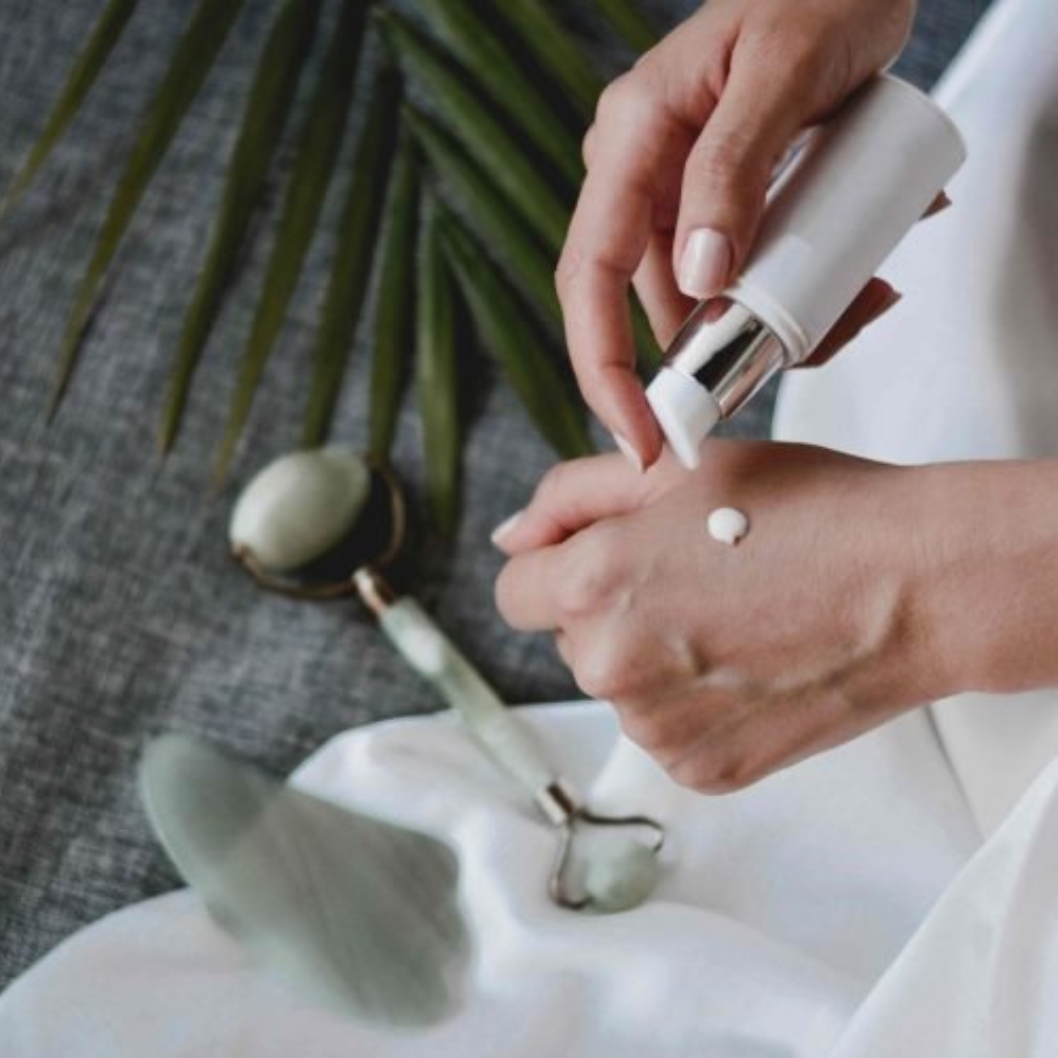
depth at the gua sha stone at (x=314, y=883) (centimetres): 48.5
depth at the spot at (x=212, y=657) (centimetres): 53.1
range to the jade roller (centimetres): 53.2
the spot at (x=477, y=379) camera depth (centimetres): 55.9
